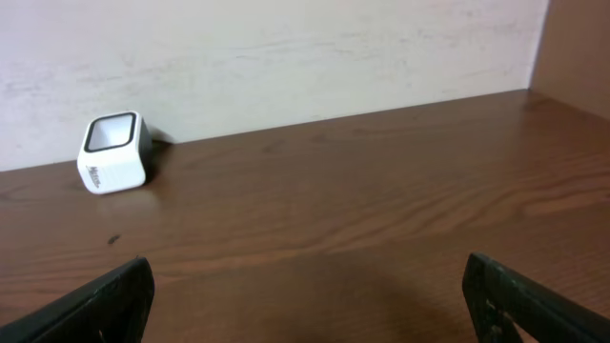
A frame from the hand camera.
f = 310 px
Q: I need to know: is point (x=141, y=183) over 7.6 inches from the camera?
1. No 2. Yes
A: 2.
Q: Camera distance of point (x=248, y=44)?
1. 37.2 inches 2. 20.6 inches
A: 2.
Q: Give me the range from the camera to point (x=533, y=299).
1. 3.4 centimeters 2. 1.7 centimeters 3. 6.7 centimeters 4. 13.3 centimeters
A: 3.
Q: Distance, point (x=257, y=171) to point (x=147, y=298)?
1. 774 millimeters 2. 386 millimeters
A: 2.
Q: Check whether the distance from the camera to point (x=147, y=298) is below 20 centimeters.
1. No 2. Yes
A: 2.
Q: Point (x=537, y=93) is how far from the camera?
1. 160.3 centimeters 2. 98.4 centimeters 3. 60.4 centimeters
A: 3.
